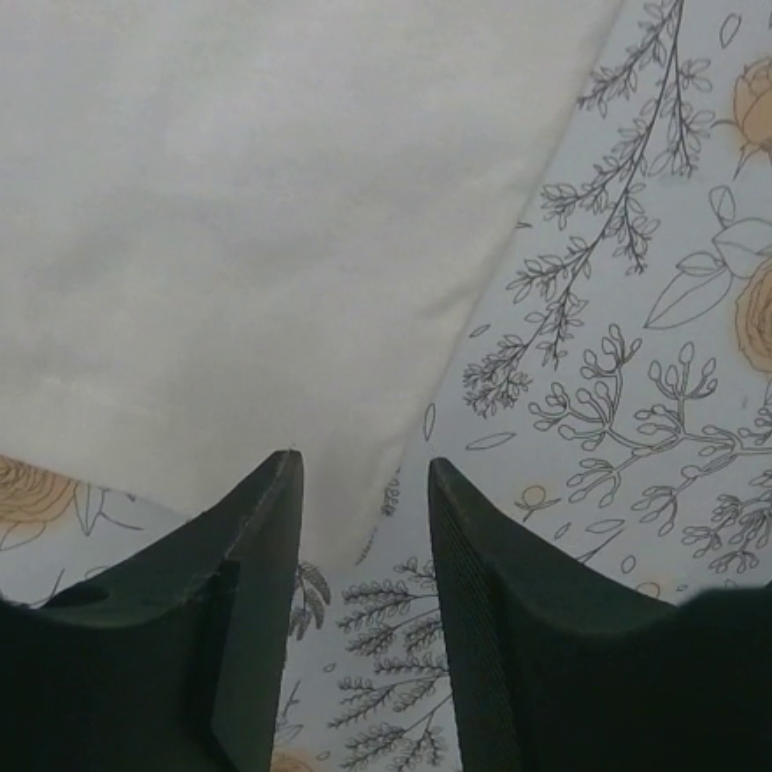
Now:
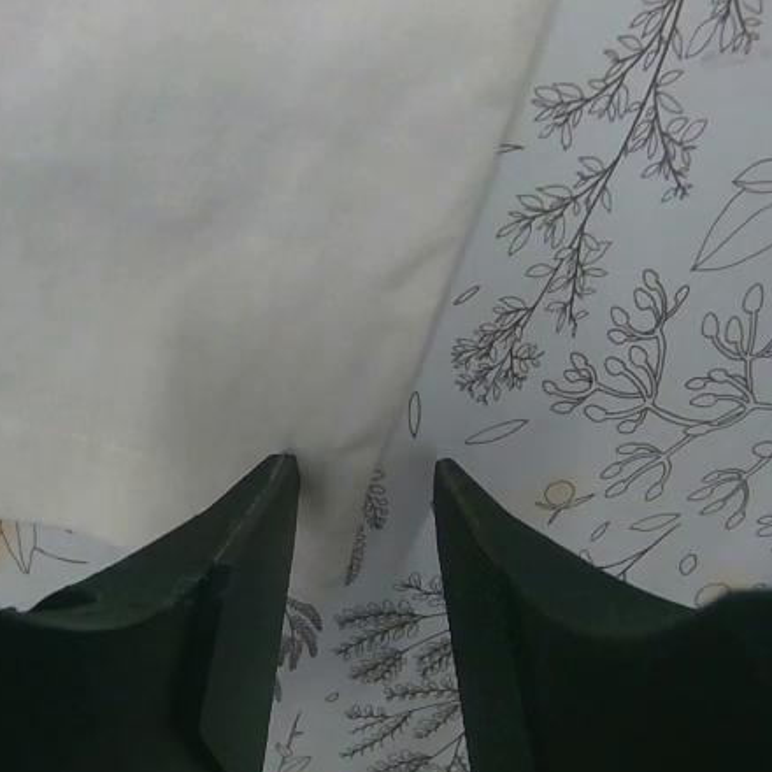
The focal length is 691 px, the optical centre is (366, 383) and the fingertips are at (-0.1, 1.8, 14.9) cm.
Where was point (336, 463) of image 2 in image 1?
[362, 456]
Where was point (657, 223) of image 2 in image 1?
[621, 290]
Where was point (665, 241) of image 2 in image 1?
[626, 304]
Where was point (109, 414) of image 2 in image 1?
[189, 399]
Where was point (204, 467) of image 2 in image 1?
[257, 450]
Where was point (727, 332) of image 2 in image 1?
[667, 377]
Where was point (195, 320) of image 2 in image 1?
[272, 329]
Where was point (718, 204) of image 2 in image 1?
[665, 281]
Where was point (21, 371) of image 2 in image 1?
[127, 357]
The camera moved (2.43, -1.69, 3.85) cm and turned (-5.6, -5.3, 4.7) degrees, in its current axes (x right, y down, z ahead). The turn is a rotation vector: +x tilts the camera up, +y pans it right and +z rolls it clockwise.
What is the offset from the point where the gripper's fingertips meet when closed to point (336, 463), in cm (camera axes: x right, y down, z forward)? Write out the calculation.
In image 1: (362, 456)
Lens distortion: small
With the camera's turn undone = (362, 456) rotated by (5.6, 5.3, -4.7) degrees = (429, 386)
Shift in x = 429 - 336 = 93 px
Pixels from centre = 429 - 366 = 63 px
Depth = (focal length × move right - pixels from centre × move ahead) / shift = (691 × 2.43 - 63 × 3.85) / 93 = (1679.13 - 242.55) / 93 = 1436.58 / 93 = 15.4 cm
Right of the camera = (x - centre x) × depth / focal length = (336 - 366) × 15.4 / 691 = -0.7 cm
Down from the camera = (y - centre y) × depth / focal length = (463 - 383) × 15.4 / 691 = 1.8 cm
Offset = (right, down, depth) - fingertips = (-0.7, 1.8, 15.4) - (-0.1, 1.8, 14.9) = (-0.6, 0.0, 0.5) cm
Between the fingers? yes
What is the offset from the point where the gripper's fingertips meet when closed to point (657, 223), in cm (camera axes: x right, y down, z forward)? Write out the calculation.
In image 1: (621, 290)
Lens distortion: small
With the camera's turn undone = (621, 290) rotated by (5.6, 5.3, -4.7) degrees = (690, 190)
Shift in x = 690 - 657 = 33 px
Pixels from centre = 690 - 366 = 324 px
Depth = (focal length × move right - pixels from centre × move ahead) / shift = (691 × 2.43 - 324 × 3.85) / 33 = (1679.13 - 1247.4) / 33 = 431.73 / 33 = 13.1 cm
Right of the camera = (x - centre x) × depth / focal length = (657 - 366) × 13.1 / 691 = 5.5 cm
Down from the camera = (y - centre y) × depth / focal length = (223 - 383) × 13.1 / 691 = -3.0 cm
Offset = (right, down, depth) - fingertips = (5.5, -3.0, 13.1) - (-0.1, 1.8, 14.9) = (5.6, -4.8, -1.8) cm
Between the fingers? no
